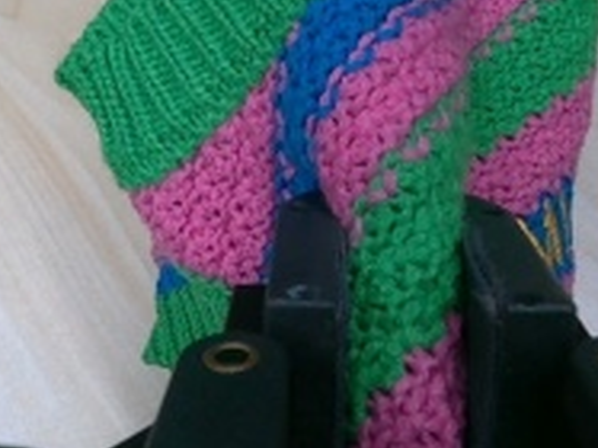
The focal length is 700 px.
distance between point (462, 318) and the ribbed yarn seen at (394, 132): 2.4 cm
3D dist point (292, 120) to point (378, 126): 1.3 cm
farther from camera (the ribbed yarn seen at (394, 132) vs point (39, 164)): point (39, 164)
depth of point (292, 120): 9.3 cm
